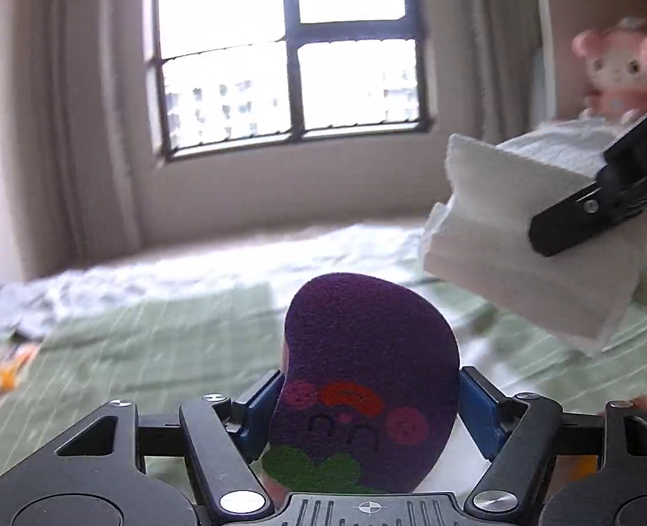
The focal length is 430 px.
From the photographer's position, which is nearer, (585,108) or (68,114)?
(585,108)

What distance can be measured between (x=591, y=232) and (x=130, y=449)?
0.15 m

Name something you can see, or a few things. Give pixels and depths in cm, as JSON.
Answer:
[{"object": "green striped bed", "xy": [166, 354], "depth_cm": 70.2}, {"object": "pink plush doll", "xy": [623, 66], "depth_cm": 98.9}, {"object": "purple sponge", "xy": [364, 389], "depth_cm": 11.3}]

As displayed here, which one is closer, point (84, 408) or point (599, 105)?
point (84, 408)

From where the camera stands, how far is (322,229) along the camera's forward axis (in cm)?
182.3

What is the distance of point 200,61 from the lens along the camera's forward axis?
192.9cm

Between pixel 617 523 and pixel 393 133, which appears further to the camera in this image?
pixel 393 133

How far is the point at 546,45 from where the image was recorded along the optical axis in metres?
1.17

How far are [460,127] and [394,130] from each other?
34.5 cm

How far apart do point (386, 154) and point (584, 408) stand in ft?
5.88

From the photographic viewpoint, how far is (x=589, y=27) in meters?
1.11

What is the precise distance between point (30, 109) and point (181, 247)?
108.5 centimetres

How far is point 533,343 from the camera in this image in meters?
0.59

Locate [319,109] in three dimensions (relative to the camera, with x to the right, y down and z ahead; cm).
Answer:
(-3.1, -76.6, 205.1)

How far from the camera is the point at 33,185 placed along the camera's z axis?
170.4 cm

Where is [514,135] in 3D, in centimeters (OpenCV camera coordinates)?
(92.1, -63.5, 188.6)

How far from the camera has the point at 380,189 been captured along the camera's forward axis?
2.12m

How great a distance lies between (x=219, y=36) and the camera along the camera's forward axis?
190.5 cm
